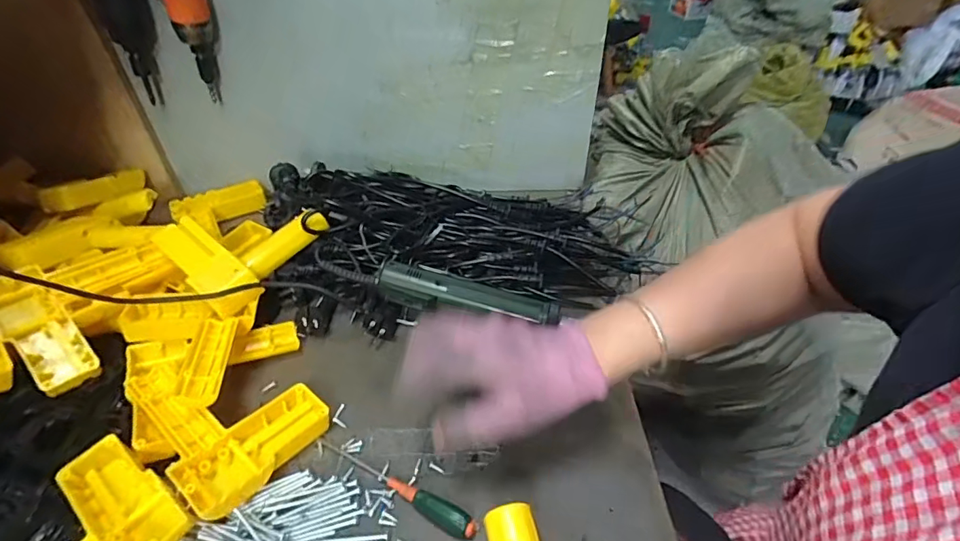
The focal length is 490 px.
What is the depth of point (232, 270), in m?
0.485
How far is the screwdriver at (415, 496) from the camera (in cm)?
37.9
